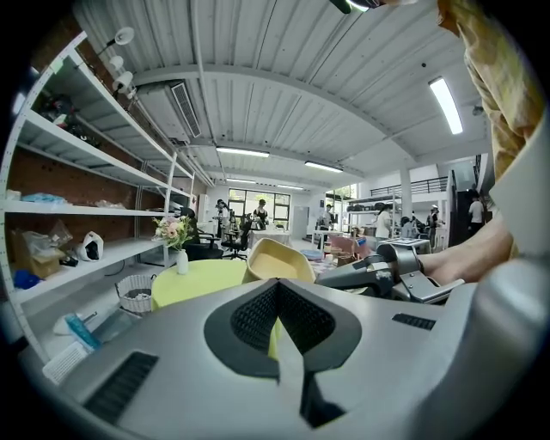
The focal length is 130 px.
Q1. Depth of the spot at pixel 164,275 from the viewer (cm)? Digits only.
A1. 52

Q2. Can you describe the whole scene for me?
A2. This is a wide, fisheye view of a bright workshop or lab with a white corrugated ceiling and strip lights. White metal shelves holding bags and other odds and ends stand on the left, near a yellow-green round table with a vase of flowers and a tan container close by. Several people are in the background near desks and windows, and someone's arm reaches in from the right.

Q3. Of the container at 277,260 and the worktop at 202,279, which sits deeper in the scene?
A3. worktop

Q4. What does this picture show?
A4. It shows a gripper's view of a busy workshop, with shelves on the left, a yellow-green table with flowers, and people working in the background.

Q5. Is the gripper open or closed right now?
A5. It looks partly open.

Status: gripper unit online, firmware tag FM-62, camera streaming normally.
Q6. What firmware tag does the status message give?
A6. FM-62

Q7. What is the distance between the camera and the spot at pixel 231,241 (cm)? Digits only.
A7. 275

